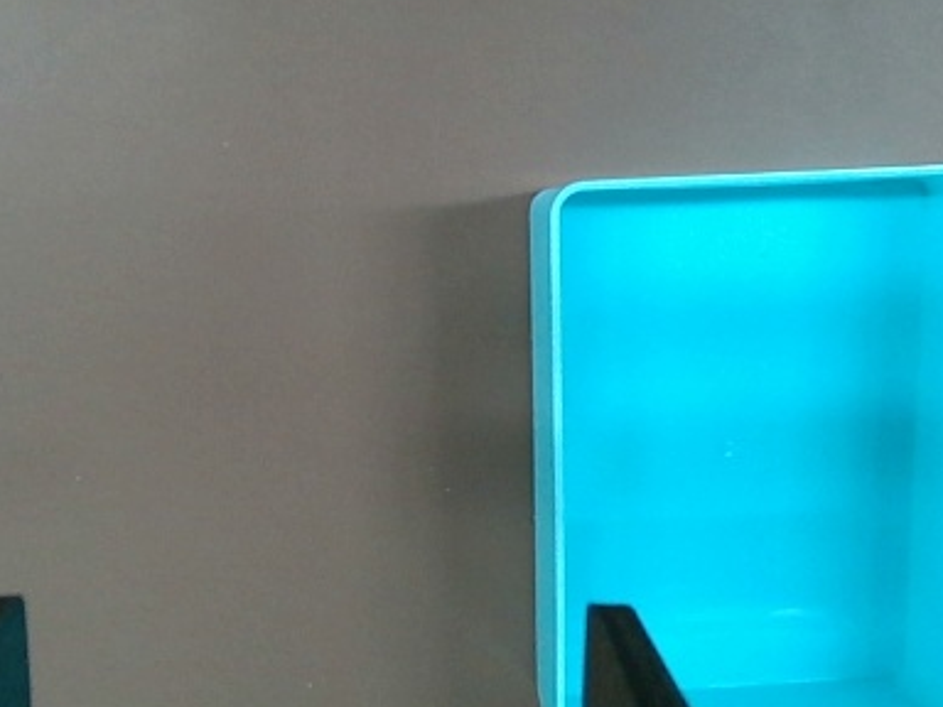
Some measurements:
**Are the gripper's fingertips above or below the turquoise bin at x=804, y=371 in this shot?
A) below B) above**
A) below

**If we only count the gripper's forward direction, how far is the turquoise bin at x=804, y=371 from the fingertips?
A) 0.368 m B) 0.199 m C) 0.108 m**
A) 0.368 m

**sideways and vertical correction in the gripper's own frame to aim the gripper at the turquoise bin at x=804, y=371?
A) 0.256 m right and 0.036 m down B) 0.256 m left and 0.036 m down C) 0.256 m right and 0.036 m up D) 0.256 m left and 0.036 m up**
A) 0.256 m right and 0.036 m down

